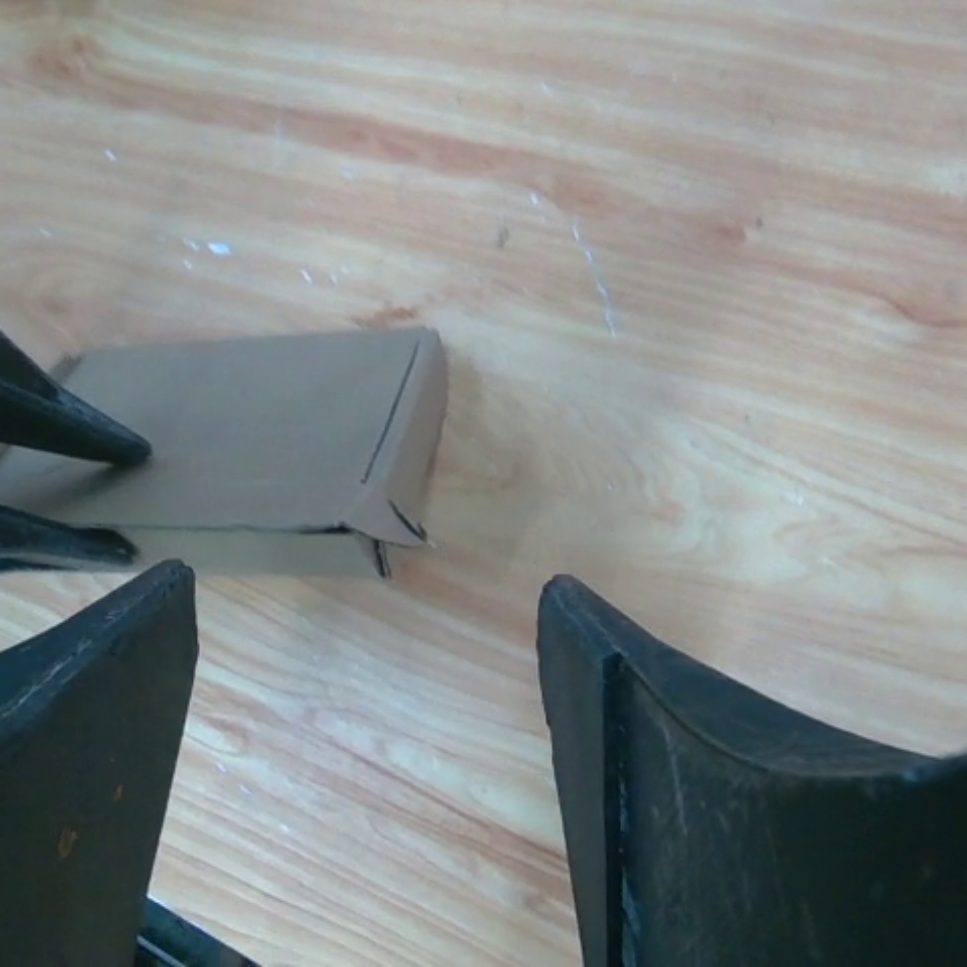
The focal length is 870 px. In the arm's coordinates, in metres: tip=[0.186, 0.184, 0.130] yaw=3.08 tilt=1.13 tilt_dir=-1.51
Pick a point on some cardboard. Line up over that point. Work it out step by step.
Cardboard: at (291, 422)
Where the gripper would land: (487, 627)
Error right in the image ≈ -0.044 m
Error up in the image ≈ 0.053 m
Image right, in the arm's axes = (cos(yaw), sin(yaw)) = (cos(3.08), sin(3.08)) = (-0.998, 0.062)
Image up, in the arm's axes = (-sin(yaw), cos(yaw)) = (-0.062, -0.998)
Move = error right * image right + error up * image up = -0.044 * (-0.998, 0.062) + 0.053 * (-0.062, -0.998) = (0.041, -0.056) m
Goal = tip + move = (0.186, 0.184) + (0.041, -0.056) = (0.227, 0.128) m
Length of the move = sqrt(0.041^2 + (-0.056)^2) = 0.069 m
Already lined up (within 0.02 m)? 0.069 >= 0.02, so no
